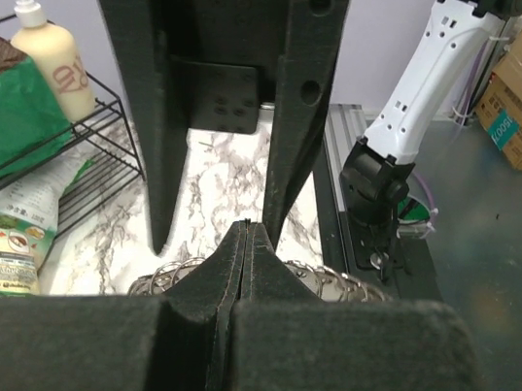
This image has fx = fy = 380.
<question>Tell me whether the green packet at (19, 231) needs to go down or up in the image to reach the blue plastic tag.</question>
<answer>Up</answer>
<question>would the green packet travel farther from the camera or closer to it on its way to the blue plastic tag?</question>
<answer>Farther</answer>
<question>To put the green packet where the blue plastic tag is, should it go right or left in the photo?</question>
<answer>Right</answer>
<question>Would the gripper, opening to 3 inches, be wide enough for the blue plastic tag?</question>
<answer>Yes</answer>
